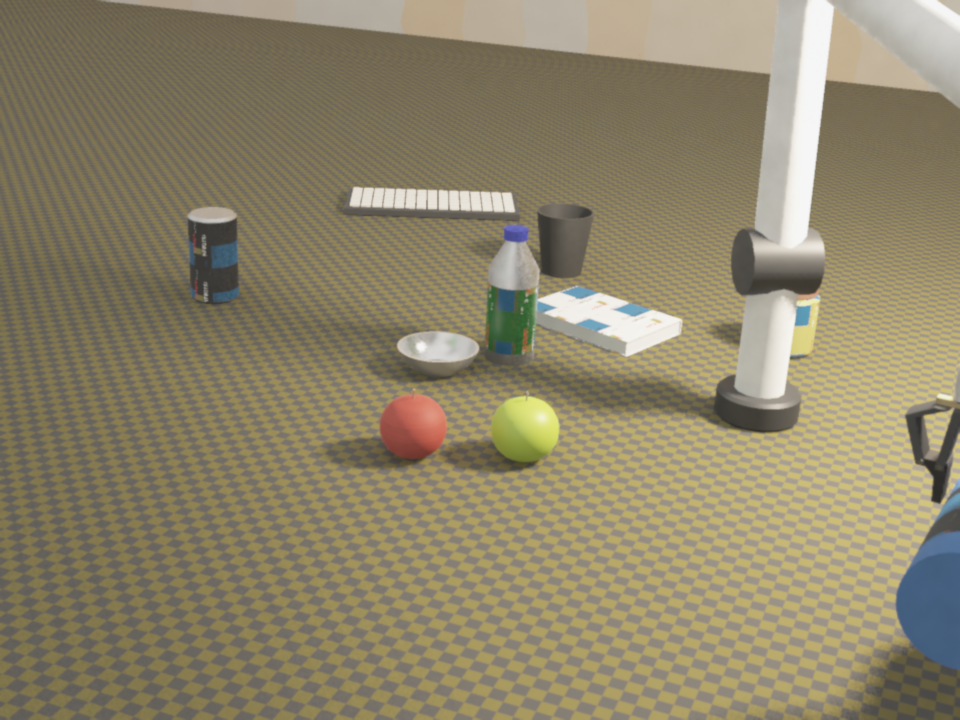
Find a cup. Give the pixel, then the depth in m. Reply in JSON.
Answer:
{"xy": [563, 238], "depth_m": 1.930}

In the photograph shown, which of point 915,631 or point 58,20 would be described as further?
point 58,20

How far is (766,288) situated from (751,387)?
12.4cm

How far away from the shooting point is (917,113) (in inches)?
129.63

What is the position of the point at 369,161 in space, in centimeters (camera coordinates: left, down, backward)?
(21.9, -39.4, -257.6)

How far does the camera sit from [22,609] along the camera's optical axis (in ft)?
3.59

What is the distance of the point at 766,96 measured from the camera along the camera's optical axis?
3.41 metres

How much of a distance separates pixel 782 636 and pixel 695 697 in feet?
0.41

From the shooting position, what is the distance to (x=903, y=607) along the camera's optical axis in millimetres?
915

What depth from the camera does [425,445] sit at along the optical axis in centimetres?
135.7

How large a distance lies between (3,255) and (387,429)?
34.63 inches

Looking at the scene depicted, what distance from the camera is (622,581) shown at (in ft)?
3.87

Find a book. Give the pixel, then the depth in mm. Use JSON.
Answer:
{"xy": [605, 320], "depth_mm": 1745}

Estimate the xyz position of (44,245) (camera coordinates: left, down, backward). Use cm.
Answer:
(66.9, -17.6, -199.6)

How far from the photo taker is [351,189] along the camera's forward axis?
2324 millimetres

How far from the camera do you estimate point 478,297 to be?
186.7cm

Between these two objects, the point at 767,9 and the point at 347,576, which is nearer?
the point at 347,576

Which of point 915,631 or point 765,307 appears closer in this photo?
point 915,631

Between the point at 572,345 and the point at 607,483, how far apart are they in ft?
1.27
